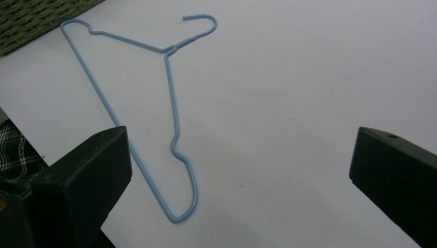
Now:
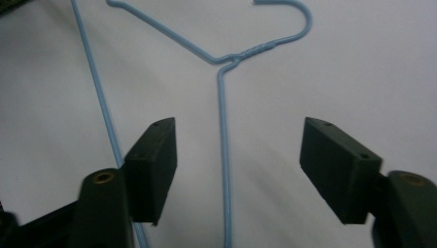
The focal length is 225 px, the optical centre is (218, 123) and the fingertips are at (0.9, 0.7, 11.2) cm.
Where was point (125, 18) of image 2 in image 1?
[104, 40]
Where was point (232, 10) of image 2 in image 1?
[169, 24]
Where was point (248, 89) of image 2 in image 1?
[183, 61]
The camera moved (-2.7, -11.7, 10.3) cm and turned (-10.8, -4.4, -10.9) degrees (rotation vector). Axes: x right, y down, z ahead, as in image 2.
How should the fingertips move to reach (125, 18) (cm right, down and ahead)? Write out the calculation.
Match in image 1: (104, 40)
Lens distortion: small
With the camera's turn undone = (104, 40) rotated by (10.8, 4.4, 10.9) degrees = (137, -29)
Shift in y = -29 - 18 = -47 px
Pixels from centre = -29 - 123 = -152 px
Depth = (focal length · move down - pixels from centre · move ahead) / shift = (225 · (-11.7) - (-152) · 10.3) / (-47) = (-2632.5 - (-1565.6)) / (-47) = -1066.9 / (-47) = 22.7 cm
Right of the camera ≈ -9.4 cm
Down from the camera ≈ -10.7 cm
From the fingertips = (right, down, depth) - fingertips = (-9.4, -10.7, 22.7) - (0.9, 0.7, 11.2) = (-10.3, -11.4, 11.5) cm
Is that point where the fingertips would close? no
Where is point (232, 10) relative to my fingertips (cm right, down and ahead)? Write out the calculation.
Match in image 1: (169, 24)
Lens distortion: small
With the camera's turn undone = (169, 24) rotated by (10.8, 4.4, 10.9) degrees = (208, -37)
Shift in y = -37 - 10 = -47 px
Pixels from centre = -37 - 123 = -160 px
Depth = (focal length · move down - pixels from centre · move ahead) / shift = (225 · (-11.7) - (-160) · 10.3) / (-47) = (-2632.5 - (-1648)) / (-47) = -984.5 / (-47) = 20.9 cm
Right of the camera = (x - centre x) · depth / focal length = (232 - 218) · 20.9 / 225 = 1.3 cm
Down from the camera = (y - centre y) · depth / focal length = (10 - 123) · 20.9 / 225 = -10.5 cm
From the fingertips = (right, down, depth) - fingertips = (1.3, -10.5, 20.9) - (0.9, 0.7, 11.2) = (0.4, -11.2, 9.7) cm
Is that point where the fingertips would close? no
